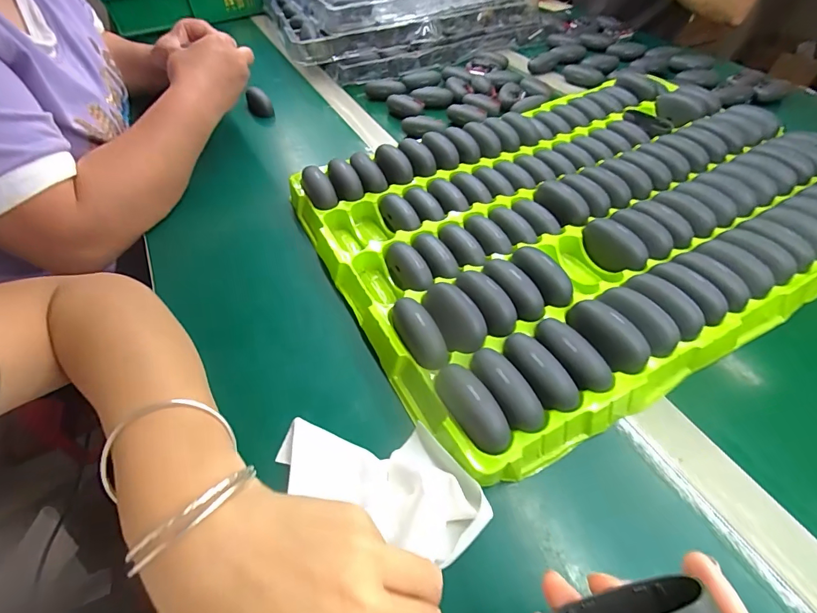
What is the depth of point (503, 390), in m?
0.276
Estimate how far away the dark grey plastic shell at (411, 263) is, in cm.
38.4
